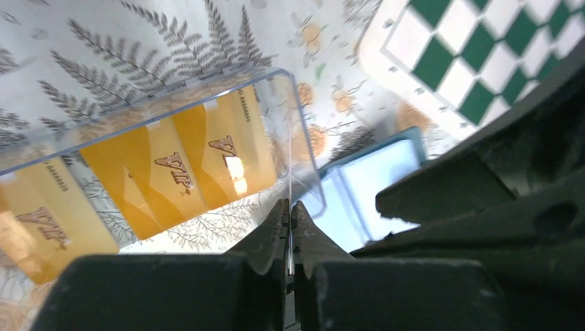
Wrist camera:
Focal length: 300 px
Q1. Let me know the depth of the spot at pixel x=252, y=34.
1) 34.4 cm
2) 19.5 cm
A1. 2

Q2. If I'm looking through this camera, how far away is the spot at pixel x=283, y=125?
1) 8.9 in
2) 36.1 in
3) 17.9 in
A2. 1

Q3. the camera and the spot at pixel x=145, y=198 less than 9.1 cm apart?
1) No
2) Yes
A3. 1

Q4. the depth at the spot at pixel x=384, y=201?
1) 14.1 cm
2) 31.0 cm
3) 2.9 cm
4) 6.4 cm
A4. 1

